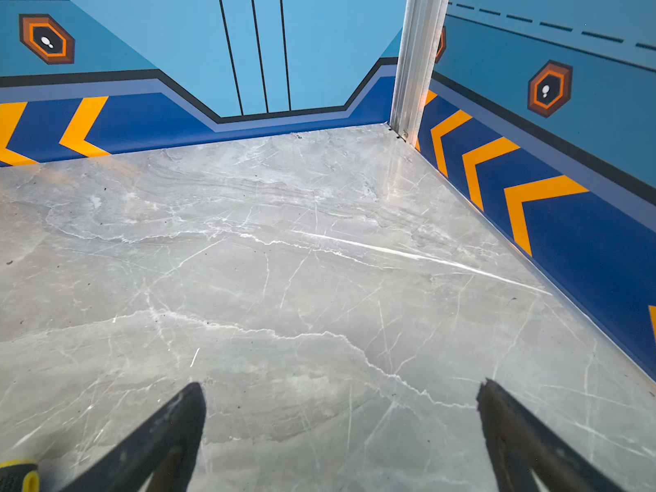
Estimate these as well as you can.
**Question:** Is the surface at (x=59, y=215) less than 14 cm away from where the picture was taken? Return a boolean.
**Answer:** false

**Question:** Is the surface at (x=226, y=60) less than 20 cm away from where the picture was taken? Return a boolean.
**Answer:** false

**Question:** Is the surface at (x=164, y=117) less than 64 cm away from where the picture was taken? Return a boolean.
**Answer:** true

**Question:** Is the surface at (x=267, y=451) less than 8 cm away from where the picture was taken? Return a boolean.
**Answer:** false

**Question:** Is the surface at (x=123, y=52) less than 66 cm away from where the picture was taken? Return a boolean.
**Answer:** true

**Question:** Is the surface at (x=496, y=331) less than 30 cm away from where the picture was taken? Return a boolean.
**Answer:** true

